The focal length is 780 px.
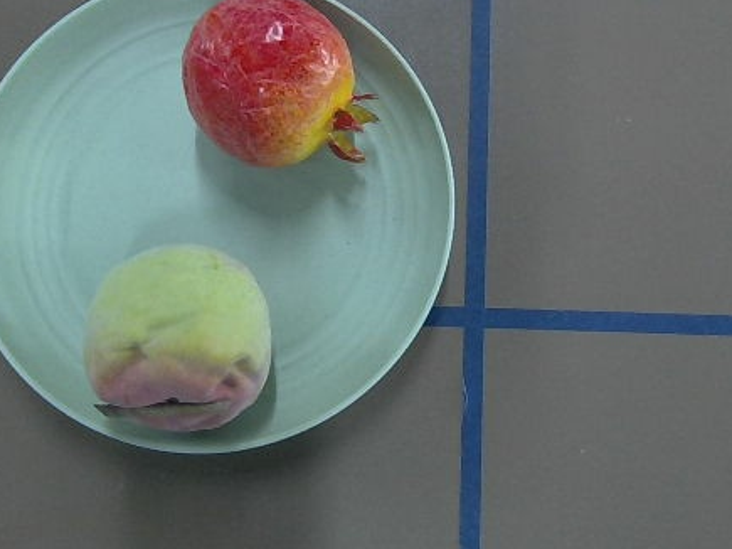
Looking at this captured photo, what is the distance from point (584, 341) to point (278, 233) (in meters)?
0.163

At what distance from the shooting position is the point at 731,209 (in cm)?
39.6

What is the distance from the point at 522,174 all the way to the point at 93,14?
0.225 metres

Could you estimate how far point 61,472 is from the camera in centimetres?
38.3

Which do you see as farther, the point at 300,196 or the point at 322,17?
the point at 300,196

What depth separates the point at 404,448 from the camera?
38.4cm

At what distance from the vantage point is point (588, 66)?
0.402 metres

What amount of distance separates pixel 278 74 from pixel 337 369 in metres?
0.139

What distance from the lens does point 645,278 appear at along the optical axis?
392 mm

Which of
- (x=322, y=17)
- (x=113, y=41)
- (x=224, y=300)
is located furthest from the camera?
(x=113, y=41)

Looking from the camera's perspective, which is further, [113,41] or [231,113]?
[113,41]

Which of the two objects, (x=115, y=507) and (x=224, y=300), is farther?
(x=115, y=507)

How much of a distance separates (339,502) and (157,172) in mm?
185

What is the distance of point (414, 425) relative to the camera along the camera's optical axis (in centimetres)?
38.5

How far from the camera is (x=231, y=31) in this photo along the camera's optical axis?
0.323m

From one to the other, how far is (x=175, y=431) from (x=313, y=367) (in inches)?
2.71

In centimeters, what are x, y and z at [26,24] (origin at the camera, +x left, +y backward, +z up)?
(17.7, -40.4, 13.0)

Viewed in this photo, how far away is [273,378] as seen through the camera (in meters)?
0.377

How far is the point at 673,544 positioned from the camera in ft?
1.247

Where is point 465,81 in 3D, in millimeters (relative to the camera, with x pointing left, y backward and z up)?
(-52, -402, 101)

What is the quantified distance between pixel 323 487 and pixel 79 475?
0.385 ft

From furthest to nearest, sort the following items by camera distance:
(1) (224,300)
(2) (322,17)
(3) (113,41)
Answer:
(3) (113,41), (2) (322,17), (1) (224,300)

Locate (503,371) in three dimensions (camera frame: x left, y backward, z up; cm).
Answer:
(-6.9, -38.8, -4.8)
